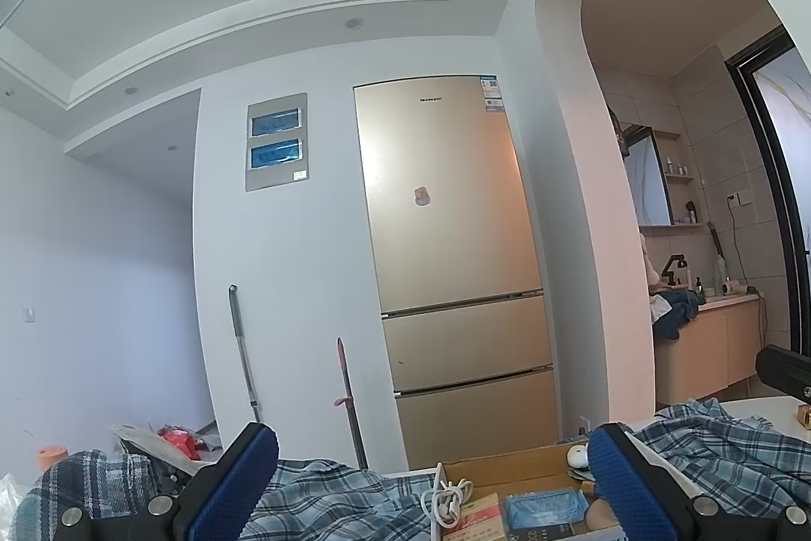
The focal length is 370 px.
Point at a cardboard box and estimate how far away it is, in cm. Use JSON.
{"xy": [526, 470], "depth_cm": 41.5}
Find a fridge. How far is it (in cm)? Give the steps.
Location: (462, 303)
Opposite edges: (377, 278), (535, 256)
Span in pixels = √((535 - 377)² + (278 - 256)²) = 160 px
Physical span ≈ 51.0 cm
Depth = focal length × physical span / span in pixels = 370 × 51.0 / 160 = 117.9 cm
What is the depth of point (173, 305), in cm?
282.7
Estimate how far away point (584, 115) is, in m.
1.262
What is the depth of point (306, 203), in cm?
159.3
